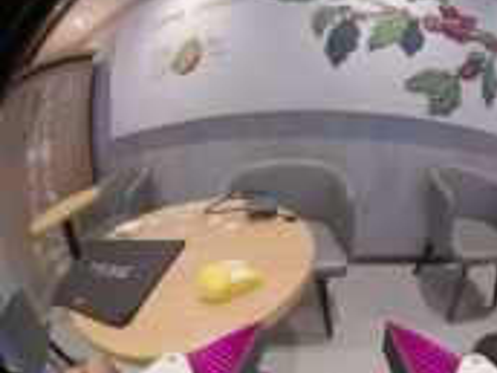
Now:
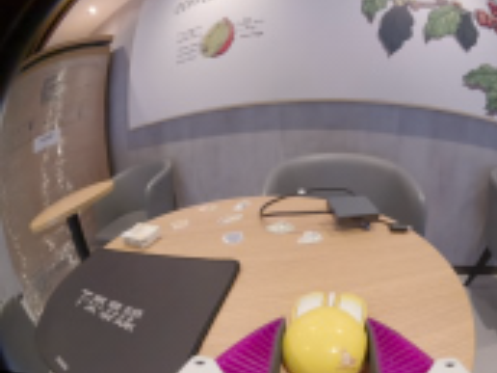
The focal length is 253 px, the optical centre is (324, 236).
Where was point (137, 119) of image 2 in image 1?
[117, 131]
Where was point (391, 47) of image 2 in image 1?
[336, 60]
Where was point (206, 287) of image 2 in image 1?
[165, 254]
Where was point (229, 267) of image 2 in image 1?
[179, 244]
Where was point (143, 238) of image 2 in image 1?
[129, 230]
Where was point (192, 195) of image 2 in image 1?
[166, 198]
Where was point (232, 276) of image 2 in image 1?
[180, 248]
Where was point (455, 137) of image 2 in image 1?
[396, 138]
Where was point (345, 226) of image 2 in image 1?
[254, 218]
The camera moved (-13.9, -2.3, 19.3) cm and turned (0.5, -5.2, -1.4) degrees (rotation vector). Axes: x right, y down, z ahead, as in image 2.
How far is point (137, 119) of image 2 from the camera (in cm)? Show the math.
Same point in image 1: (117, 131)
Lens distortion: too large to triangulate
Depth by eye ~ 124.5 cm
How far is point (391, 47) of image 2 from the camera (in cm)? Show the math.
Same point in image 1: (336, 60)
Lens distortion: too large to triangulate
Depth by eye ~ 96.8 cm
